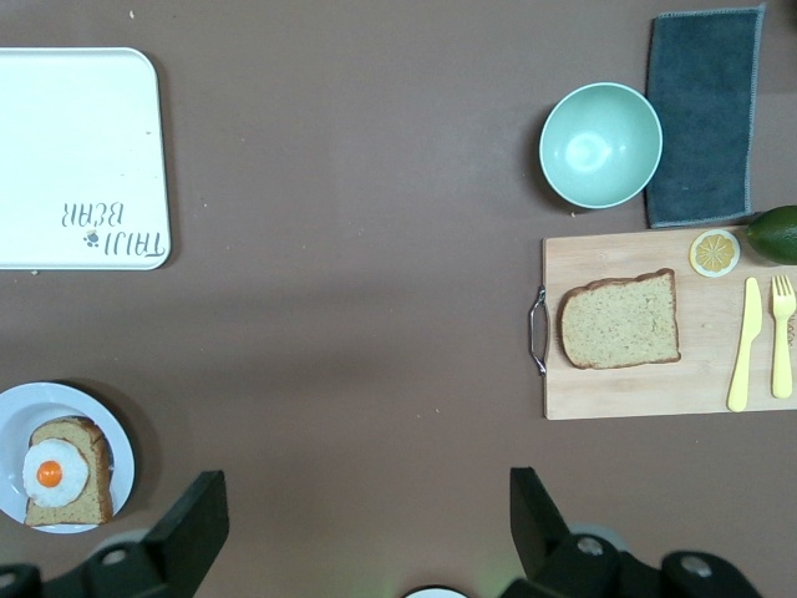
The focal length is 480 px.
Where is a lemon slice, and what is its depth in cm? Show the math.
Pixel: (715, 252)
Edges: (689, 253), (740, 253)
Size in the image = 740 - 689 = 51 px
Actual size ≈ 6.1 cm
Distance from the camera = focal length · actual size / size in the image = 480 · 6.1 / 51 = 57.4 cm
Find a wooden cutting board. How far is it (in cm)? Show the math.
Pixel: (693, 385)
Edges: (667, 231), (673, 414)
Size in the image = √((673 - 667)² + (414 - 231)²) = 183 px
Actual size ≈ 23.6 cm
Distance from the camera = focal length · actual size / size in the image = 480 · 23.6 / 183 = 61.9 cm
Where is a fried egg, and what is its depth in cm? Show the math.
Pixel: (56, 467)
Edges: (55, 439), (55, 506)
Size in the image = 506 - 439 = 67 px
Actual size ≈ 9.1 cm
Distance from the camera = focal length · actual size / size in the image = 480 · 9.1 / 67 = 65.2 cm
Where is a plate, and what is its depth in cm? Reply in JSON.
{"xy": [34, 404], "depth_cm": 63.9}
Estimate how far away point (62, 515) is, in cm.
64.4
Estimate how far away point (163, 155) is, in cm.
59.7
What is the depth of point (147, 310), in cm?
63.4
